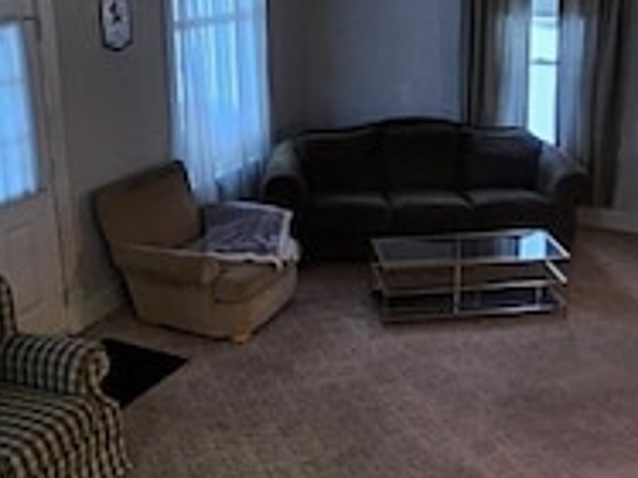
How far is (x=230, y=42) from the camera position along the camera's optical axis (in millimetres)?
5503

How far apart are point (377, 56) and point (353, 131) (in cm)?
72

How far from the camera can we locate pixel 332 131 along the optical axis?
6017mm

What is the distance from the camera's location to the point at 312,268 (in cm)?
553

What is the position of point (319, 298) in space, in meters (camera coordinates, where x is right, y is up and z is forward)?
(0.02, -0.33, 5.07)

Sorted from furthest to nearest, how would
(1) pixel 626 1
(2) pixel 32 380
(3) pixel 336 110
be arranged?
(3) pixel 336 110 > (1) pixel 626 1 > (2) pixel 32 380

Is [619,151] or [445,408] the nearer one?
[445,408]

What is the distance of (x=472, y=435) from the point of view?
3.69 meters

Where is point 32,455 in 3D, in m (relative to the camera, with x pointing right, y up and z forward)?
(-0.93, -0.70, 3.05)

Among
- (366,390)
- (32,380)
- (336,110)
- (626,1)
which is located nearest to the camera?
(32,380)

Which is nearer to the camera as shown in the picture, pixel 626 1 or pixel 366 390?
pixel 366 390

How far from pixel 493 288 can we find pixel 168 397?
6.13 feet

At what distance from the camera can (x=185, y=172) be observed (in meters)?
5.12

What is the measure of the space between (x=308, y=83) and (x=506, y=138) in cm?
155

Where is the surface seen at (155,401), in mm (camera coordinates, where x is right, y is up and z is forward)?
(-705, -705, 4034)

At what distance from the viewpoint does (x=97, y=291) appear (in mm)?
4791

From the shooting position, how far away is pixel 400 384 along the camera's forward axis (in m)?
4.12

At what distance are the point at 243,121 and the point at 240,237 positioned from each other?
3.84ft

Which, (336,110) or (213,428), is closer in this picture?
(213,428)

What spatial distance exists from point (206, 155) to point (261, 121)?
2.15ft

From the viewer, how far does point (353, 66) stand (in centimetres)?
645

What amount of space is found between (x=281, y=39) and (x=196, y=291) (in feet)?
7.38

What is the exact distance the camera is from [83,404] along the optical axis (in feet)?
10.8
